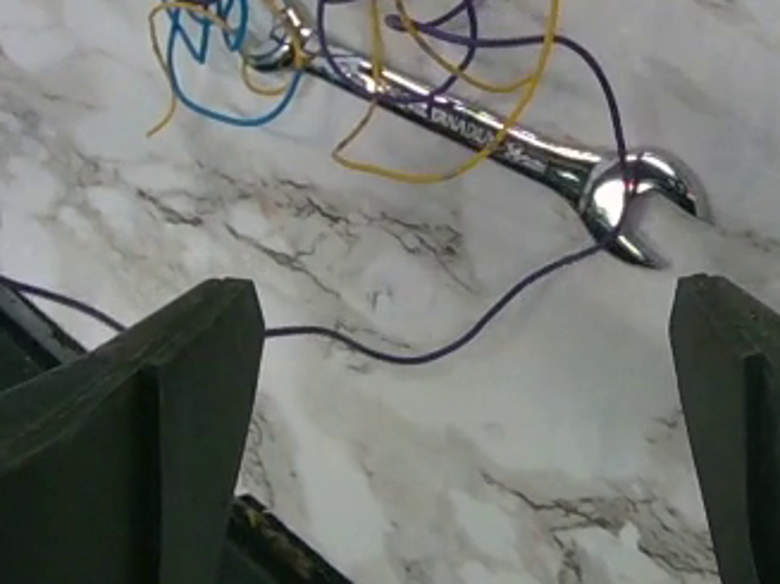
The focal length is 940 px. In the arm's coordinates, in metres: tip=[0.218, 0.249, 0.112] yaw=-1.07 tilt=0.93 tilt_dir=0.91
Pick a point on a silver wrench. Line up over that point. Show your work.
Silver wrench: at (587, 179)
Where the gripper would land: (653, 237)
Error right in the image ≈ -0.017 m
Error up in the image ≈ 0.015 m
Image right, in the arm's axes = (cos(yaw), sin(yaw)) = (cos(-1.07), sin(-1.07)) = (0.480, -0.877)
Image up, in the arm's axes = (-sin(yaw), cos(yaw)) = (0.877, 0.480)
Move = error right × image right + error up × image up = -0.017 × (0.480, -0.877) + 0.015 × (0.877, 0.480) = (0.005, 0.022) m
Goal = tip + move = (0.218, 0.249) + (0.005, 0.022) = (0.223, 0.271) m
Distance to move = √(0.005² + 0.022²) = 0.023 m
Lined up before the move (within 0.02 m)? 0.023 ≥ 0.02, so no
